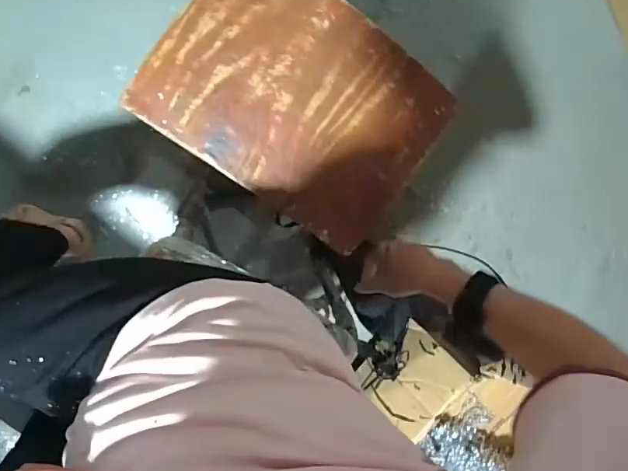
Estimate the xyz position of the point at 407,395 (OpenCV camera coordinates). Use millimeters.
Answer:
(179, 291, 844)

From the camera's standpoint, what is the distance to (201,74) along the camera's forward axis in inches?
18.38

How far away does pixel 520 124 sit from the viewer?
957mm

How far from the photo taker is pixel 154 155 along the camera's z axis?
87.6 cm

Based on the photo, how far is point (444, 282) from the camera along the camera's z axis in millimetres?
465

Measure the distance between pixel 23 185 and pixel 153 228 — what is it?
282 mm

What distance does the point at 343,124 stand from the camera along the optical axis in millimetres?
496

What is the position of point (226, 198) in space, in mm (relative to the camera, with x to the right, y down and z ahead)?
(-166, -71, 911)

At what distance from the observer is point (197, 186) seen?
0.889 metres

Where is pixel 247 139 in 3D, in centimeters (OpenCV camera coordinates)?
(-6.7, -10.1, 49.1)

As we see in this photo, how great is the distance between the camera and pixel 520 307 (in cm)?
37.3

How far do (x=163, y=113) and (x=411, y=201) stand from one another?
62.9 cm

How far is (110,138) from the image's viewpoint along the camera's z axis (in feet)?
2.785

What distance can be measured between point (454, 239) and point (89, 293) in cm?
81.7

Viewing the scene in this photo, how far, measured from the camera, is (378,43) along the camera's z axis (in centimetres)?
48.2

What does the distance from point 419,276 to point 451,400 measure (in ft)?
1.362
